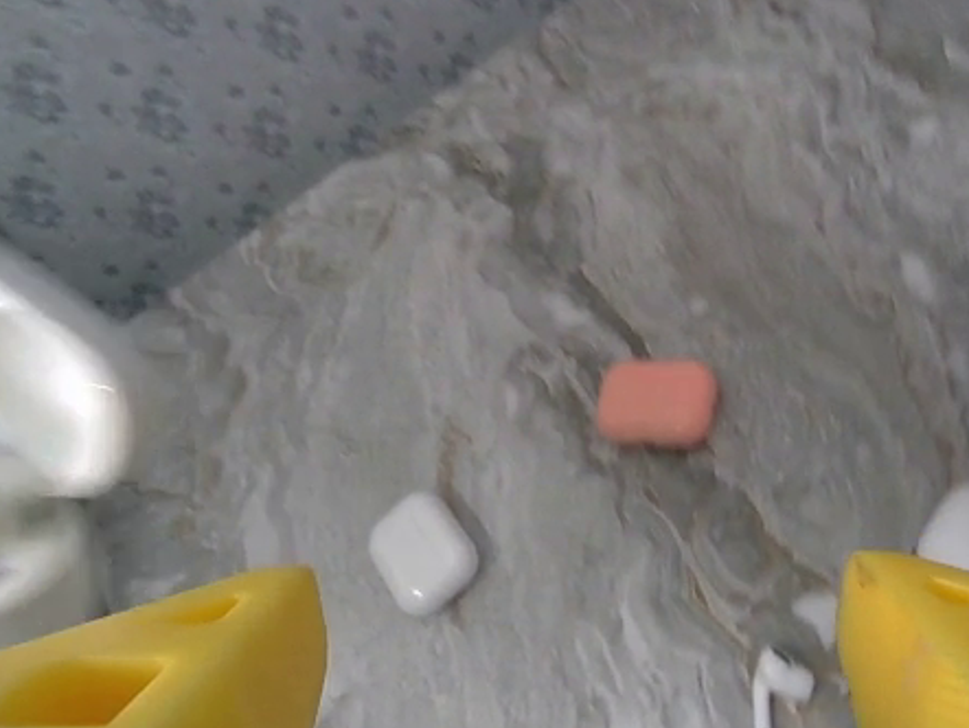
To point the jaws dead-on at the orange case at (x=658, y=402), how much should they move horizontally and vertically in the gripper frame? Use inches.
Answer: 1.7 inches to the right, then 6.4 inches down
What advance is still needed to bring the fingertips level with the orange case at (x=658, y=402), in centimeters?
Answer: 28.1 centimeters
